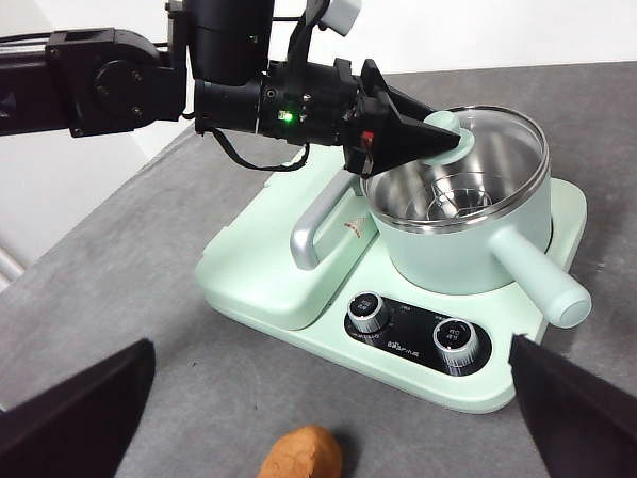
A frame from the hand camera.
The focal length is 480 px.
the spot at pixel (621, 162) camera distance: 53.3 centimeters
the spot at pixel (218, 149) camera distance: 92.2 centimeters
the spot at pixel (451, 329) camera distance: 37.9 centimeters
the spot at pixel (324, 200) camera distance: 47.5 centimeters
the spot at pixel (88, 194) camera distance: 156.5 centimeters
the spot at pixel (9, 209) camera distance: 140.6 centimeters
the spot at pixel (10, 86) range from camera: 29.6 centimeters
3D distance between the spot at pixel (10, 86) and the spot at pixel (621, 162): 57.7 centimeters
